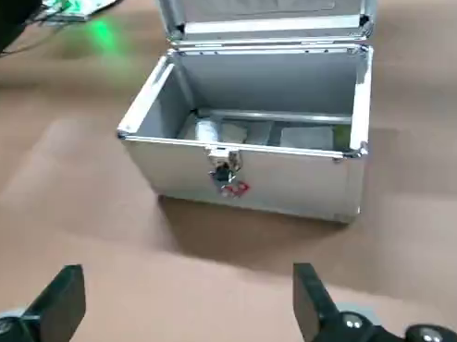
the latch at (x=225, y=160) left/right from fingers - 0.021 metres right
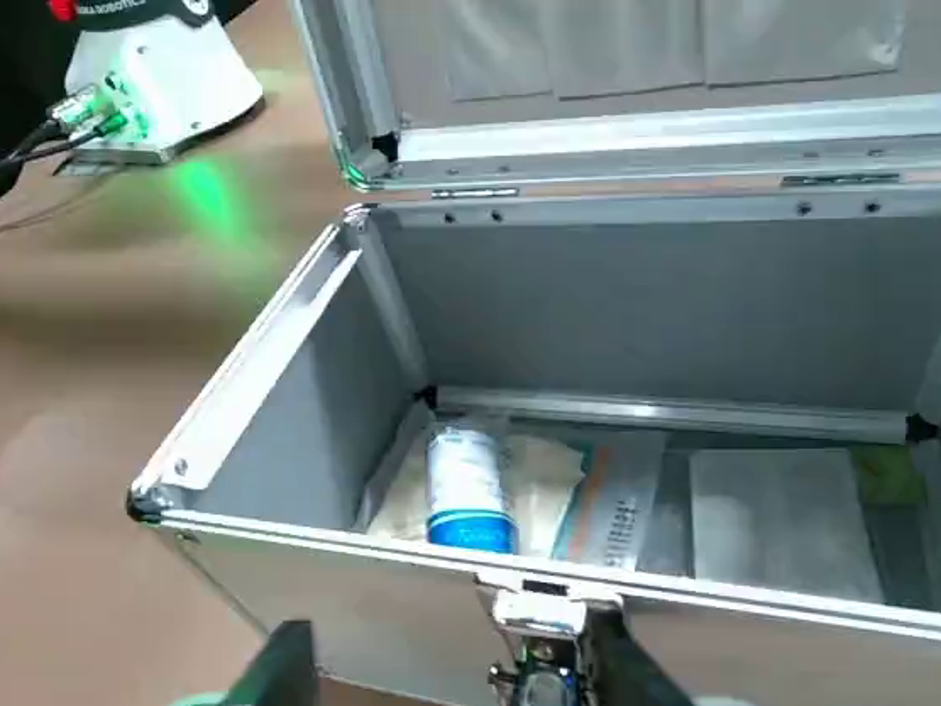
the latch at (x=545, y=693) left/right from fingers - 0.018 metres right
